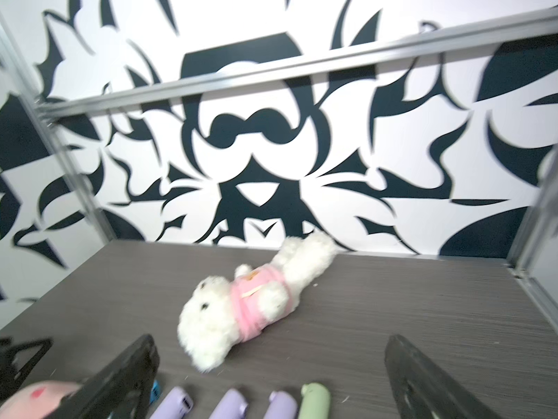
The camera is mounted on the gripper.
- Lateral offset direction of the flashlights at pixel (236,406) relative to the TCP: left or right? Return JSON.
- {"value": "left"}
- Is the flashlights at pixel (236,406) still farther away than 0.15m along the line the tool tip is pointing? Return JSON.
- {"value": false}
